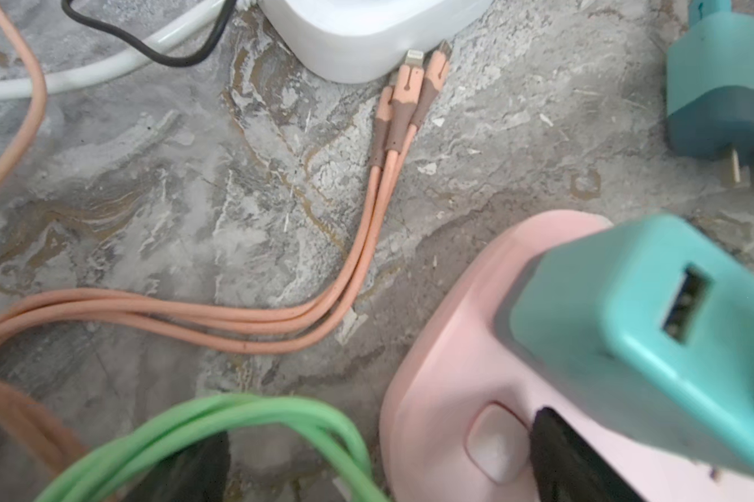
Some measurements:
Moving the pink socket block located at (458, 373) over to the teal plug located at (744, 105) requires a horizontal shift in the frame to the right.
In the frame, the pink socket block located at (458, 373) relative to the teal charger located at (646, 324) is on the left.
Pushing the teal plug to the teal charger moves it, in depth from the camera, closer
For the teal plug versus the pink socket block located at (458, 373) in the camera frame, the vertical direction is up.
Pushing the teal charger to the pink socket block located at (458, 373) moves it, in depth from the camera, farther
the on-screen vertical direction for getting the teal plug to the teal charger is down
